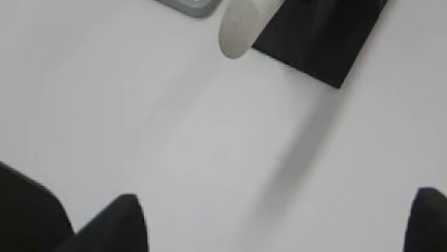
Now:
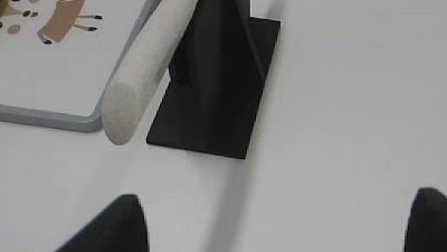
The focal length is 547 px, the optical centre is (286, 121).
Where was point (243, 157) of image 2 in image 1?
[338, 86]
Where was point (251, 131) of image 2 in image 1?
[354, 61]
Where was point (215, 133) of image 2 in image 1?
[316, 54]
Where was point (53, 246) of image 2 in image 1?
[138, 122]
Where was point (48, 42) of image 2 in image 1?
out of view
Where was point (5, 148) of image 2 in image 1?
[112, 10]
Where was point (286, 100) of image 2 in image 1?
[398, 37]
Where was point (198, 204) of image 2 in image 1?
[282, 121]
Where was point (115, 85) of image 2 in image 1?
out of view
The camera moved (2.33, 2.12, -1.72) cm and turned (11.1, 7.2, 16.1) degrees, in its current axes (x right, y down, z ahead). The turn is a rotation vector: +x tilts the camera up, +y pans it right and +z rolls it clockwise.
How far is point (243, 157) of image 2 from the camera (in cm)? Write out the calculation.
Match in image 1: (338, 86)
Lens distortion: small
Corrected for the turn = (338, 86) rotated by (-11.1, -7.2, -16.1) degrees = (273, 188)
Shift in y = 188 - 157 = 31 px
Pixels from centre = 188 - 121 = 67 px
Depth = (focal length · move down - pixels from centre · move ahead) / shift = (547 · 2.12 - 67 · (-1.72)) / 31 = (1159.64 - (-115.24)) / 31 = 1274.88 / 31 = 41.1 cm
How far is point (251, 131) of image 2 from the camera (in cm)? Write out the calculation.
Match in image 1: (354, 61)
Lens distortion: small
Corrected for the turn = (354, 61) rotated by (-11.1, -7.2, -16.1) degrees = (281, 159)
Shift in x = 281 - 251 = 30 px
Pixels from centre = 281 - 286 = -5 px
Depth = (focal length · move right - pixels from centre · move ahead) / shift = (547 · 2.33 - (-5) · (-1.72)) / 30 = (1274.51 - 8.6) / 30 = 1265.91 / 30 = 42.2 cm
